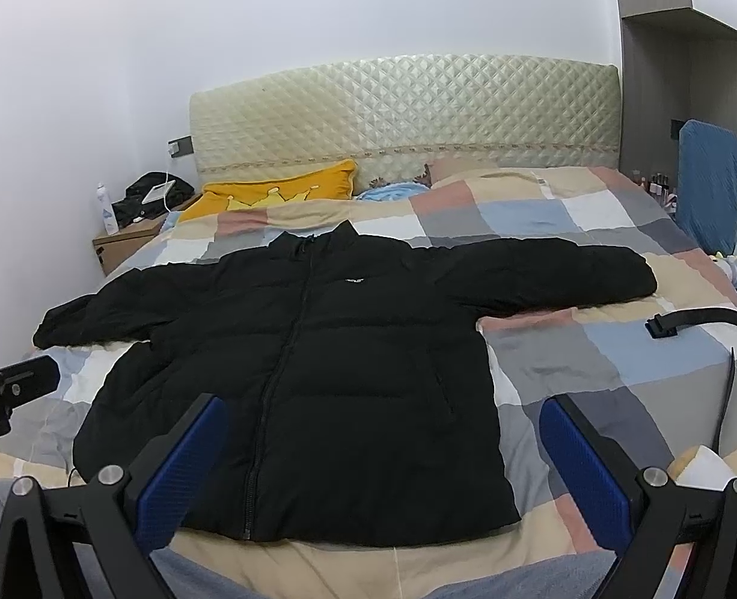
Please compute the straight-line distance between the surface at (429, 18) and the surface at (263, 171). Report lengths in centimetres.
91 cm

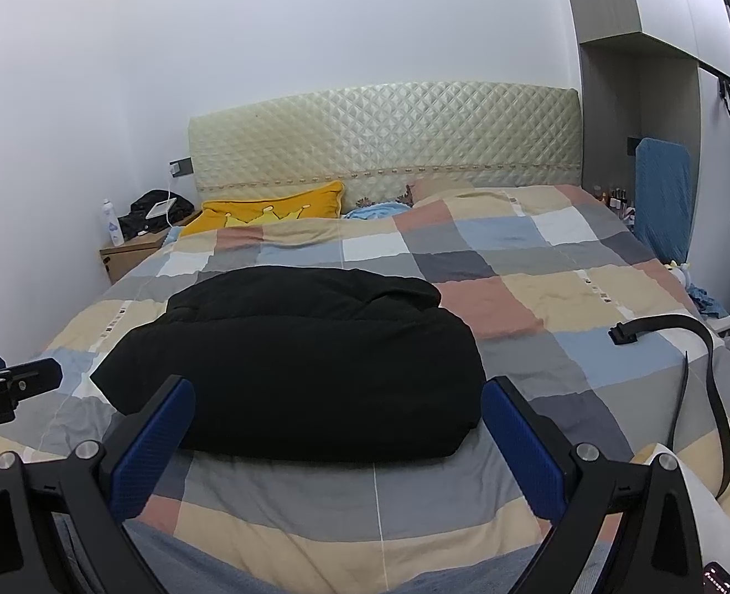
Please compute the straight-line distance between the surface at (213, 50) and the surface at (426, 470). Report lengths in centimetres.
176 cm

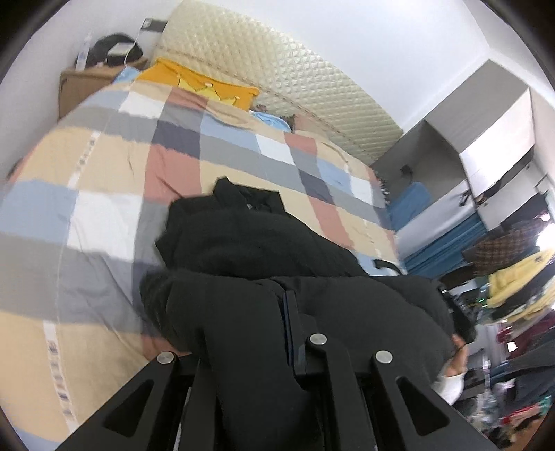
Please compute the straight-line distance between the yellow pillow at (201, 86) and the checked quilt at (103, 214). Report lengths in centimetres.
81 cm

